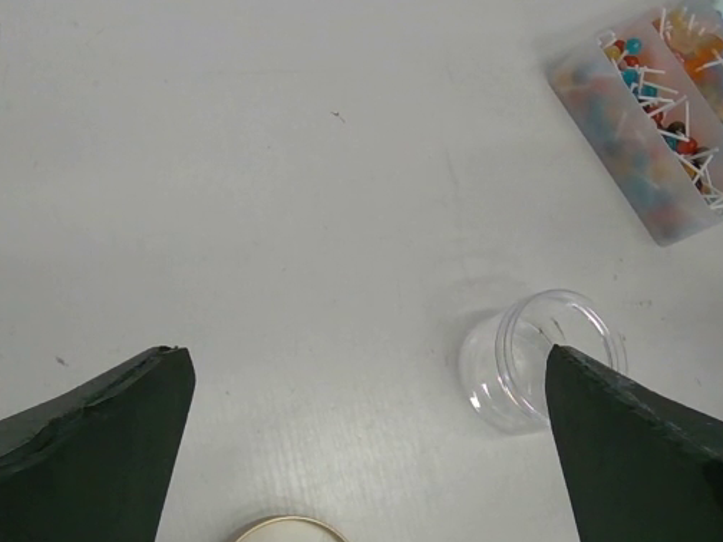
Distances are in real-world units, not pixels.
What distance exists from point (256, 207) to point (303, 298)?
0.220 ft

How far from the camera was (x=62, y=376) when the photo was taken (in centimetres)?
33.3

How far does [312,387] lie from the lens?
0.373 metres

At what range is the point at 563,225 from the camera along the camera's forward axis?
1.554ft

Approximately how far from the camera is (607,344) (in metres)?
0.394

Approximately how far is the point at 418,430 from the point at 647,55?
0.361 meters

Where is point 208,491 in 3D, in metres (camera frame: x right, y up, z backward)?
(-0.083, -0.120, -0.336)

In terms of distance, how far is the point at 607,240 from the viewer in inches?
18.97

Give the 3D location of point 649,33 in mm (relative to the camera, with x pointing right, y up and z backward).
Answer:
(237, 195, -509)

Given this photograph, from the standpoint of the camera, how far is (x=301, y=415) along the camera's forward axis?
36.6 centimetres

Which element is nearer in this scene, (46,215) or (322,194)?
(46,215)

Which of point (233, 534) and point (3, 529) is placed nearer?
point (3, 529)

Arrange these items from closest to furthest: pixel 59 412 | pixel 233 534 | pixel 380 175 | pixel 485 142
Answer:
pixel 59 412, pixel 233 534, pixel 380 175, pixel 485 142

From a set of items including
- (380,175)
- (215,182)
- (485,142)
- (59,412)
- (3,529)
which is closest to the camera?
(3,529)

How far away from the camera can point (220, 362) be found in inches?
14.22

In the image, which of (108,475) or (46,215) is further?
(46,215)

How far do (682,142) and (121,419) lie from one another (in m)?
0.502

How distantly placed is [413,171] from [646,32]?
0.793 ft

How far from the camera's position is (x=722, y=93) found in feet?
1.769

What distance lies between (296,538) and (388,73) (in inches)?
12.86

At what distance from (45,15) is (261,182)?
0.568 feet

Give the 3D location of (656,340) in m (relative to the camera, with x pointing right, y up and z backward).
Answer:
(0.223, -0.053, -0.464)

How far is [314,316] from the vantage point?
38.9 cm
